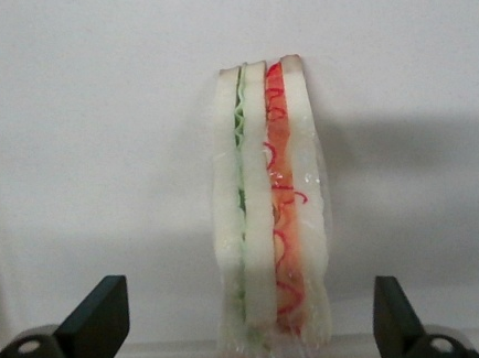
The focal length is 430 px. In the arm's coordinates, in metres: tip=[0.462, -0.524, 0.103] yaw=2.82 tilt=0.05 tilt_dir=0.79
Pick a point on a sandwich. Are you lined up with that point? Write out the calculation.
Sandwich: pixel (267, 219)
Where the gripper would land: (256, 271)
Offset right in the picture: about 0.004 m
Offset up in the picture: about 0.017 m
Picture right, in the arm's axes = (cos(yaw), sin(yaw)) = (cos(2.82), sin(2.82)) = (-0.949, 0.316)
Picture up, in the arm's axes = (-sin(yaw), cos(yaw)) = (-0.316, -0.949)
Move = offset right * picture right + offset up * picture up = 0.004 * (-0.949, 0.316) + 0.017 * (-0.316, -0.949) = (-0.009, -0.015) m
Target = tip + move = (0.462, -0.524) + (-0.009, -0.015) = (0.453, -0.539) m
Length of the move = sqrt((-0.009)^2 + (-0.015)^2) = 0.017 m
Lined up (within 0.02 m)? 0.017 < 0.02, so yes
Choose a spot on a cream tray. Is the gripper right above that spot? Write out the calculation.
Cream tray: pixel (460, 97)
Where the gripper would land: (256, 271)
Offset right in the picture: about 0.111 m
Offset up in the picture: about 0.061 m
Picture right, in the arm's axes = (cos(yaw), sin(yaw)) = (cos(2.82), sin(2.82)) = (-0.949, 0.316)
Picture up, in the arm's axes = (-sin(yaw), cos(yaw)) = (-0.316, -0.949)
Move = offset right * picture right + offset up * picture up = 0.111 * (-0.949, 0.316) + 0.061 * (-0.316, -0.949) = (-0.125, -0.023) m
Target = tip + move = (0.462, -0.524) + (-0.125, -0.023) = (0.337, -0.547) m
Length of the move = sqrt((-0.125)^2 + (-0.023)^2) = 0.127 m
Lined up (within 0.02 m)? 0.127 >= 0.02, so no
